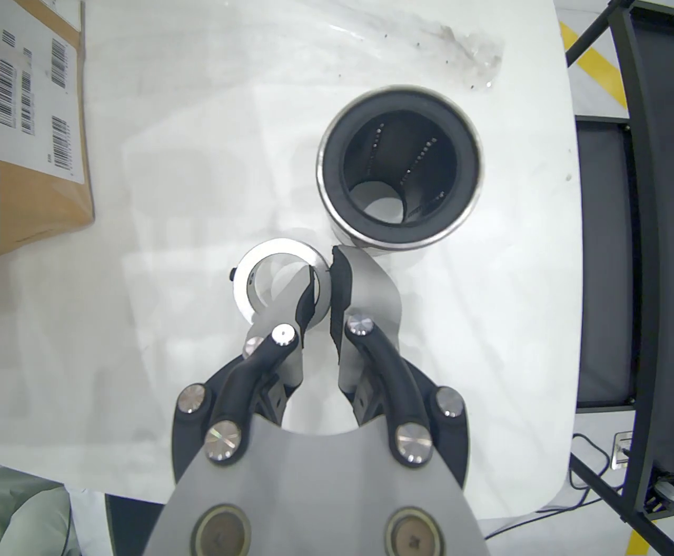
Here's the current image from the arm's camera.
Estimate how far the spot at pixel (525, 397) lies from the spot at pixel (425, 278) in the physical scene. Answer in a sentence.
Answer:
My estimate is 9.4 cm.
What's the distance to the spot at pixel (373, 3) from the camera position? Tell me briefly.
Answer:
13.9 cm from the camera.
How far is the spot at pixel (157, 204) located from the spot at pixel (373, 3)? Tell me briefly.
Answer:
Best guess: 18.4 cm.
